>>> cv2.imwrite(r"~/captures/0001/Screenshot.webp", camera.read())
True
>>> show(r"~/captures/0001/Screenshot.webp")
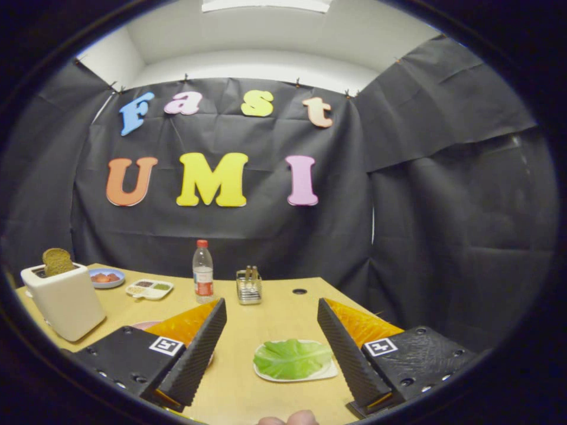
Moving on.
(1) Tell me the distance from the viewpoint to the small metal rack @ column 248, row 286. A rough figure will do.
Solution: About 21 in from the camera.
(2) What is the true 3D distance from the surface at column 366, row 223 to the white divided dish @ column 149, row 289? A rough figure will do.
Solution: My estimate is 43 in.
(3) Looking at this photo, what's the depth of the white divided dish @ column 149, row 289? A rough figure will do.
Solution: Maybe 19 in.
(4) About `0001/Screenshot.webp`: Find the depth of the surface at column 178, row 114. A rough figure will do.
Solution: About 33 in.
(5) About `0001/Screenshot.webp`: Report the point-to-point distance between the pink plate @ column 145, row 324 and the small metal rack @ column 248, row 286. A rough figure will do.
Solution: Estimated: 13 in.
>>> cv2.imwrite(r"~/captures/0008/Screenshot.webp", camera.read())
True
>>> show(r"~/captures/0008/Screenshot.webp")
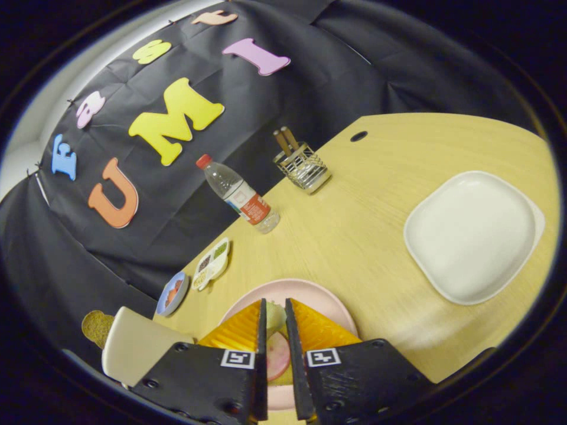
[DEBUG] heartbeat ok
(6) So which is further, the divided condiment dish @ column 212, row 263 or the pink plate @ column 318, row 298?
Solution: It's the divided condiment dish.
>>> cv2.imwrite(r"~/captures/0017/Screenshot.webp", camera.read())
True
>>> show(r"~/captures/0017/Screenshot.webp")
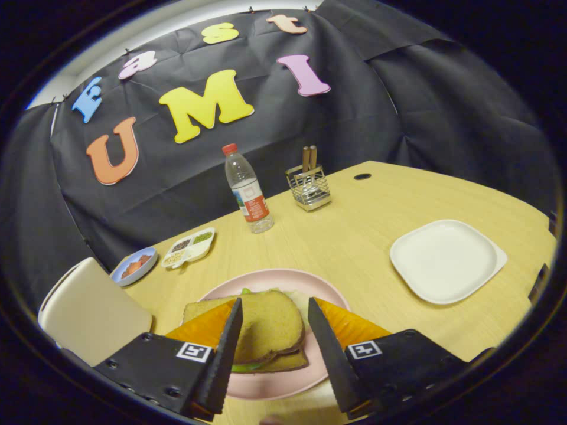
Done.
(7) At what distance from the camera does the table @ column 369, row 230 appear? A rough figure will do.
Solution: 12 in.
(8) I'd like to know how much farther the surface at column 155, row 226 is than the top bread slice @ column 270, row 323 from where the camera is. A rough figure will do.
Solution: 22 in more distance.
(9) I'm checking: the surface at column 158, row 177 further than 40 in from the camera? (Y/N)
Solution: N
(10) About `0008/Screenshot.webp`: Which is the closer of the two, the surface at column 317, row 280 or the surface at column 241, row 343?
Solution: Should be the surface at column 241, row 343.
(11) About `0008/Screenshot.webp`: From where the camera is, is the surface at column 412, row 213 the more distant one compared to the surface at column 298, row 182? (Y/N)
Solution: N
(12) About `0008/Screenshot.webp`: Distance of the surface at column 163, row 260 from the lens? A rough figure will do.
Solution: I'd say 30 in.
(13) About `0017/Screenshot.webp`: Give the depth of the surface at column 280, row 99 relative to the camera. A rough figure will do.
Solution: 27 in from the camera.
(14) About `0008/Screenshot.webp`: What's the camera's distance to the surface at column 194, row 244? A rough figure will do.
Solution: It's about 31 in away.
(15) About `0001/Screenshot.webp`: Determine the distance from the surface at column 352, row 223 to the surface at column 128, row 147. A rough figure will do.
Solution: roughly 55 in
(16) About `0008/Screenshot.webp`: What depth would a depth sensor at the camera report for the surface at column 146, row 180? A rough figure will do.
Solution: Its depth is about 25 in.
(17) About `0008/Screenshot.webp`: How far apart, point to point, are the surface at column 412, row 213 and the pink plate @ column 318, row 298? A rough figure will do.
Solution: It comes to 6 in.
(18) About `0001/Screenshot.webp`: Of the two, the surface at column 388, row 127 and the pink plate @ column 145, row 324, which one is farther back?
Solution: The surface at column 388, row 127, it's more distant.
